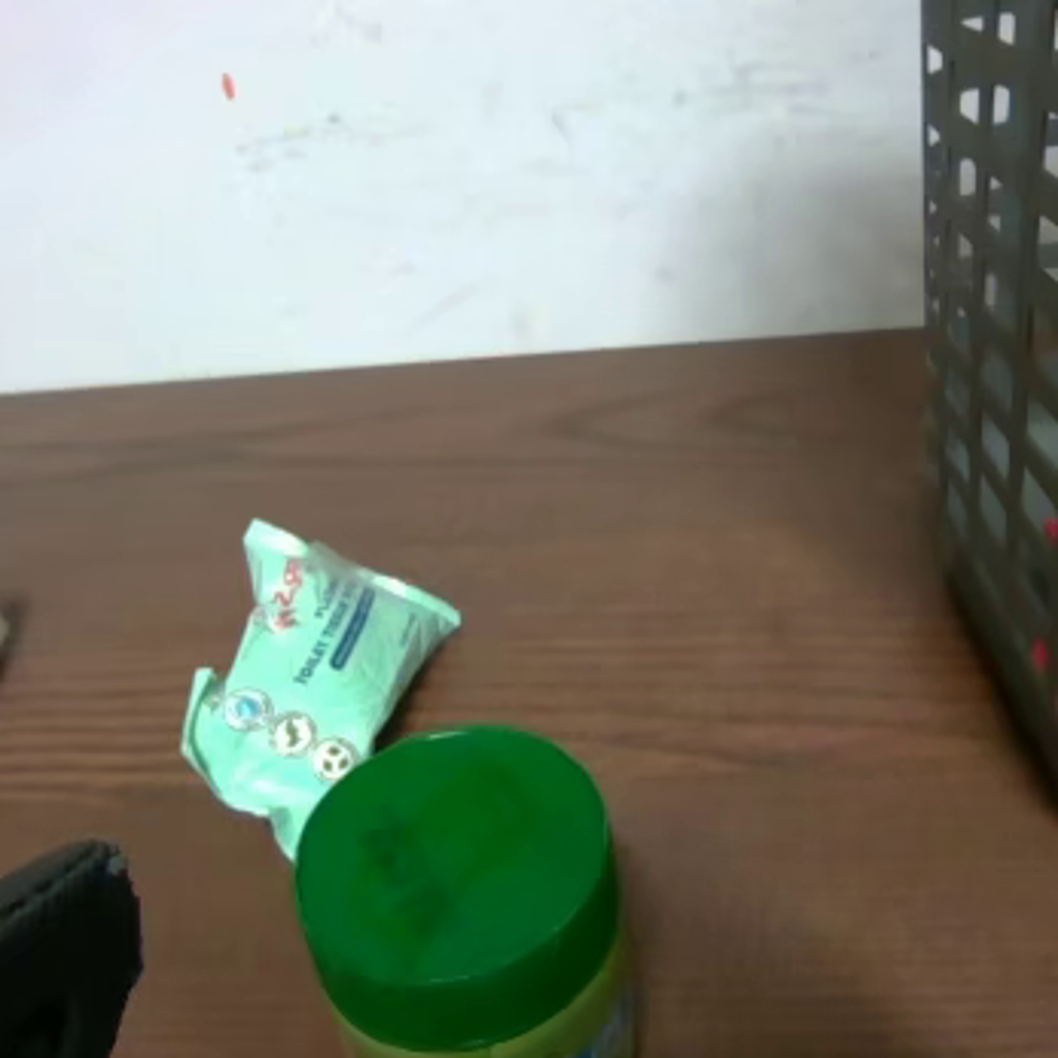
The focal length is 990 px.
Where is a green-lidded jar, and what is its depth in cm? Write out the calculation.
Pixel: (455, 858)
Edge pixels: (307, 934), (620, 905)
Size in the image = sqrt((620 - 307)**2 + (934 - 905)**2) = 314 px
Actual size ~ 6.2 cm
Depth = focal length * actual size / size in the image = 990 * 6.2 / 314 = 19.5 cm
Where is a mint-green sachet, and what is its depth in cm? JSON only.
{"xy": [346, 629], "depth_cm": 33.7}
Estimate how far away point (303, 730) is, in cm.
30.3
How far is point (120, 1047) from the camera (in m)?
0.262
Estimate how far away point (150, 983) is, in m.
0.276
